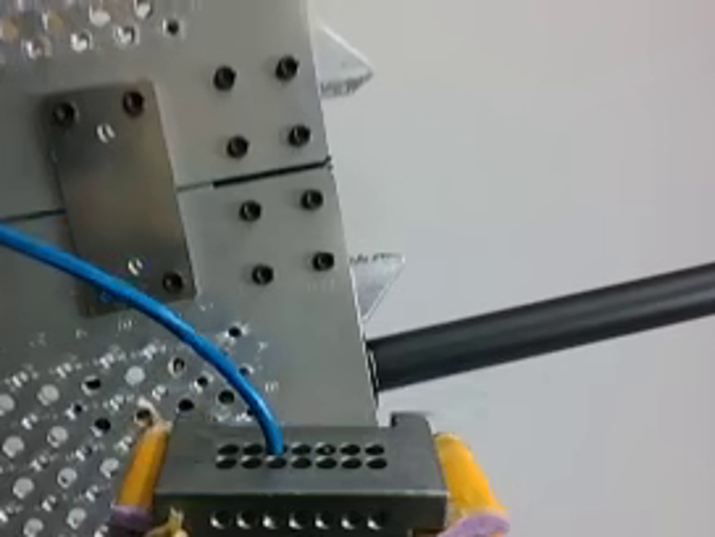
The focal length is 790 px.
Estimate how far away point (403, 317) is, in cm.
41.6
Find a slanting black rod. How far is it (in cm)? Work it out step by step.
Position in the image: (419, 356)
Opposite edges: (606, 290), (616, 336)
Apparent size = √((616 − 606)² + (336 − 290)²) = 47 px
True size ≈ 2.6 cm
Depth = focal length × true size / apparent size = 790 × 2.6 / 47 = 43.7 cm
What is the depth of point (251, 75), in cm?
36.8
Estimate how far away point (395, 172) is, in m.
0.40
